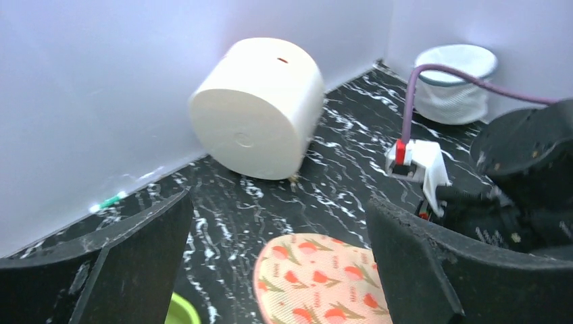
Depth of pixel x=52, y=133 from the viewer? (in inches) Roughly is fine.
22 inches.
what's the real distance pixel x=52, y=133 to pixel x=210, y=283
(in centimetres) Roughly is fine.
41 centimetres.
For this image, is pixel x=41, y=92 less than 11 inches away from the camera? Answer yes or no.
No.
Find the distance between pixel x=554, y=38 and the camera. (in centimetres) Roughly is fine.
54 centimetres.
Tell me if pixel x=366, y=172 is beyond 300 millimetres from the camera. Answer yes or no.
Yes.
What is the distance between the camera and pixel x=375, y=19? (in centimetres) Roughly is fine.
82 centimetres.
